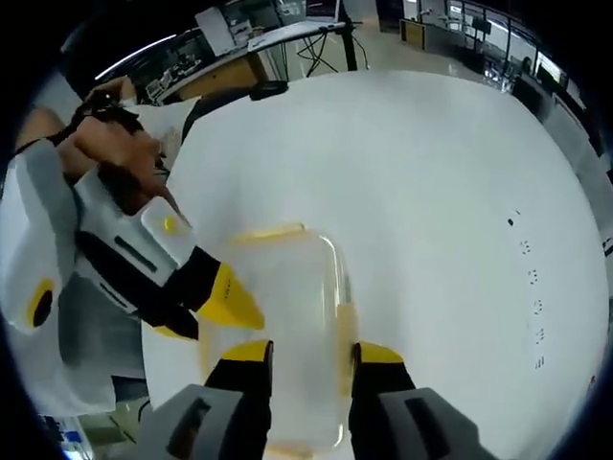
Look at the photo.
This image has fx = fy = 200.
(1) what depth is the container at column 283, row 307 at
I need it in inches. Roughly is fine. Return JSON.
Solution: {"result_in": 8}
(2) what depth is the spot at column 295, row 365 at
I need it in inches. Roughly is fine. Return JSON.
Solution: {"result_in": 7}
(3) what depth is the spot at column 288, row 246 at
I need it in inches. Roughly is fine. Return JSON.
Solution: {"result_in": 9}
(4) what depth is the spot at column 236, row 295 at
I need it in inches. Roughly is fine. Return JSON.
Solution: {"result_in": 4}
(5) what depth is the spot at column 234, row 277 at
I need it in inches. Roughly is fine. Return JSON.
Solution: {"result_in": 4}
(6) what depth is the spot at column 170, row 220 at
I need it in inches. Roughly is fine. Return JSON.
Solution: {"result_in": 3}
